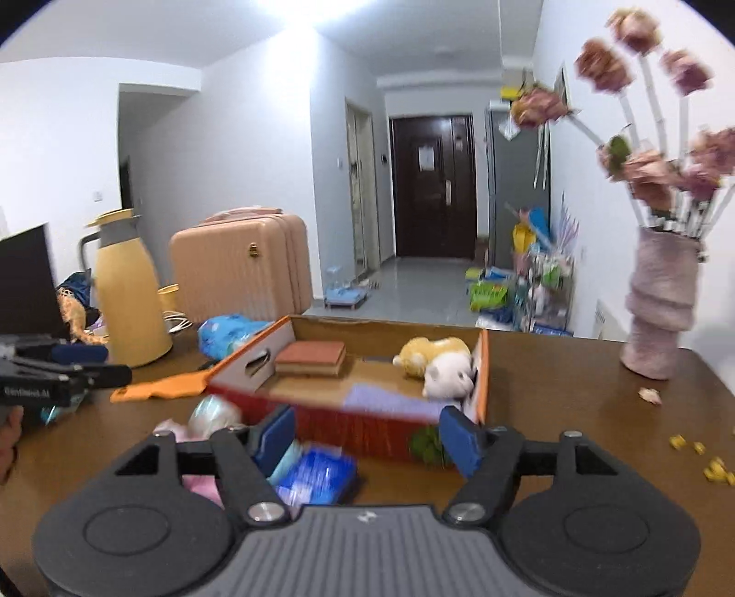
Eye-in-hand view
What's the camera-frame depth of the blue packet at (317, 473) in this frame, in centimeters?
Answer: 29.7
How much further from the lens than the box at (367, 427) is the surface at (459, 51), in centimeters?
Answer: 241.1
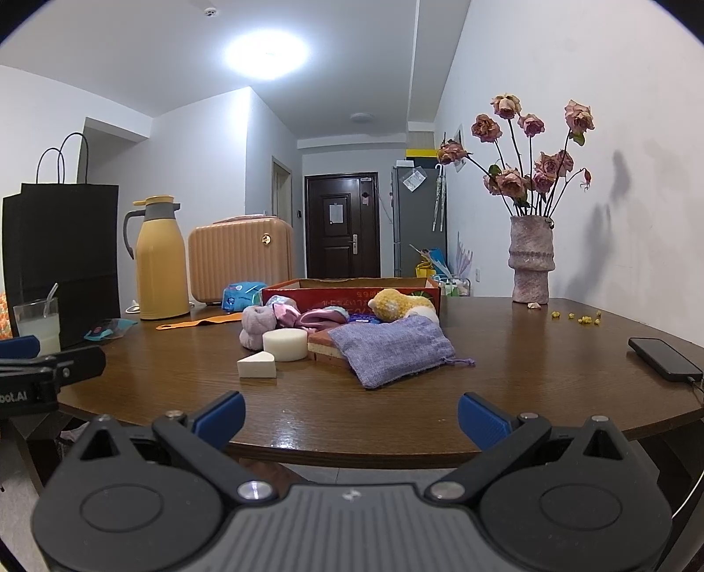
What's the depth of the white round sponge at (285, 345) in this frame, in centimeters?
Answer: 40.5
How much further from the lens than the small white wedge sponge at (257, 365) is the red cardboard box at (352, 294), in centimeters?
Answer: 23.0
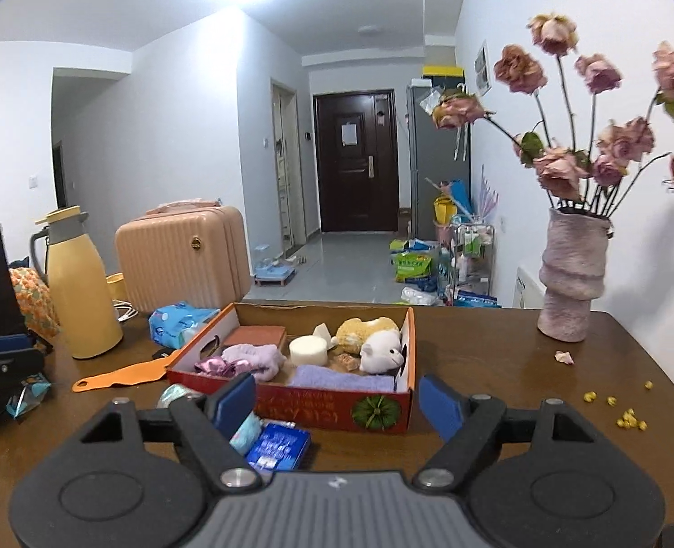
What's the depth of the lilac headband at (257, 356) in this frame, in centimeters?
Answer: 47.6
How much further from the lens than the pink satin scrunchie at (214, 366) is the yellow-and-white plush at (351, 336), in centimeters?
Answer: 7.6
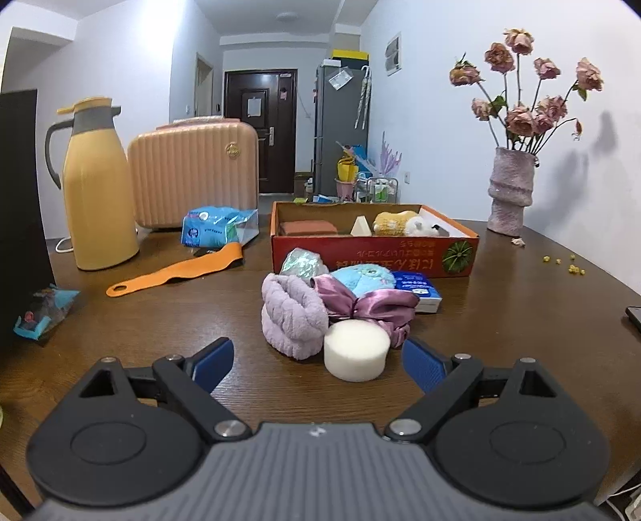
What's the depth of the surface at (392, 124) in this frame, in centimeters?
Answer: 221.8
